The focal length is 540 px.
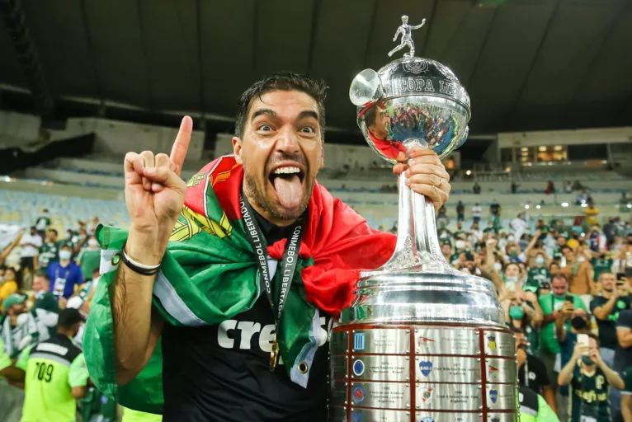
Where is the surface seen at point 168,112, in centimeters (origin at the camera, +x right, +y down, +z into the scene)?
(-500, -335, 1828)

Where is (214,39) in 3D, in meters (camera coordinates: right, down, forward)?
(-2.96, -5.01, 15.76)

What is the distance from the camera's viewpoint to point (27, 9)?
1465cm

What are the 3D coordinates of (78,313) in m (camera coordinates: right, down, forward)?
(-1.64, 0.71, 3.72)

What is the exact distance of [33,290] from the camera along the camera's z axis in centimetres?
617

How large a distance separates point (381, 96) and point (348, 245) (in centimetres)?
38

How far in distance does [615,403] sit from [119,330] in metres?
3.47

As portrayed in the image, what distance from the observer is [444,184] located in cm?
122

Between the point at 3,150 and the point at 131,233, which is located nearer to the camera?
the point at 131,233

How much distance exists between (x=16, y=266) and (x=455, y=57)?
1330cm

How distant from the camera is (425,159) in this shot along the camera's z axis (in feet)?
3.95

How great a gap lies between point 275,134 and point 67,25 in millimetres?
16529

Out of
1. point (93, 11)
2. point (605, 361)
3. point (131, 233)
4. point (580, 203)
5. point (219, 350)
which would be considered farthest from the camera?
point (93, 11)

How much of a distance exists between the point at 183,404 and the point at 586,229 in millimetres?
10892

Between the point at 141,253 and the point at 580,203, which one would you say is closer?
the point at 141,253

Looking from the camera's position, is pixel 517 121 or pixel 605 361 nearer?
pixel 605 361

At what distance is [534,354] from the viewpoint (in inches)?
154

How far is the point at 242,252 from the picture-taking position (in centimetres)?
131

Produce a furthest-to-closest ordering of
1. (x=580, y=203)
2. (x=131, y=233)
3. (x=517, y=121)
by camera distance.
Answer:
(x=517, y=121)
(x=580, y=203)
(x=131, y=233)

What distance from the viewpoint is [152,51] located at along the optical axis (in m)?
16.1

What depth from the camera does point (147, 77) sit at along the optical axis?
55.5 feet

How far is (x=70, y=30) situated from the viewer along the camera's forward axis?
50.9ft

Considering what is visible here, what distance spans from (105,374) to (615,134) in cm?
1966
